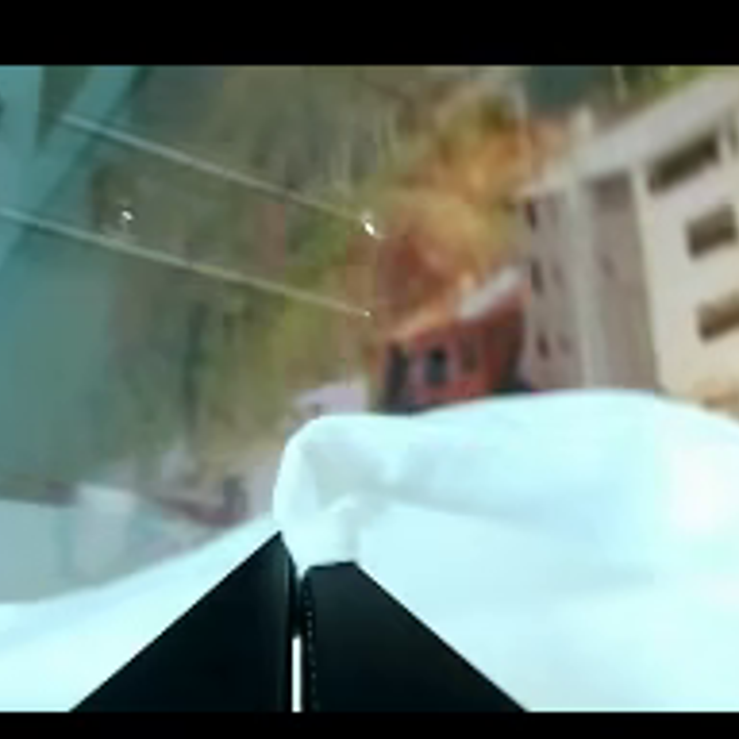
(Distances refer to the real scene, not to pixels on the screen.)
Between point (140, 687) and point (436, 648), what's the distance? 0.046 m
Between point (325, 575) and point (205, 656), what's the distance? 0.040 m
Between point (186, 663) and point (359, 667), what's the distance? 0.026 m
Which is the far one, point (325, 575) or point (359, 667)? point (325, 575)
What's the camera's distance to point (205, 656)? 0.128 m
how far away is point (436, 648) from the camera in this shot 0.136 m
What depth would a depth sensor at the camera report for point (140, 687)? 0.122 m
